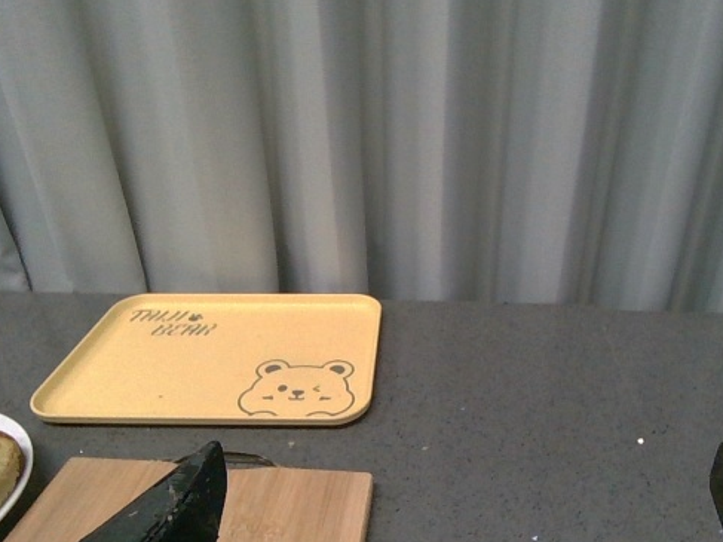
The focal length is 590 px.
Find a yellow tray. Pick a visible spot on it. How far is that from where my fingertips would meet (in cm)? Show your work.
Where the fingertips would meet: pixel (453, 457), depth ≈ 10.0 cm
Yellow tray: pixel (171, 358), depth ≈ 62.1 cm
Forward = object depth - fingertip depth = 62.1 - 10.0 = 52.1 cm
Right of the fingertips ≈ -25.6 cm
Down from the fingertips ≈ 1.3 cm
Straight-line distance = √(forward² + right² + down²) = √(52.1² + (-25.6)² + 1.3²) = 58.1 cm
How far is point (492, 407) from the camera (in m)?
0.543
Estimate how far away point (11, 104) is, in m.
0.602
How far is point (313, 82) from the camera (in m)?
0.605
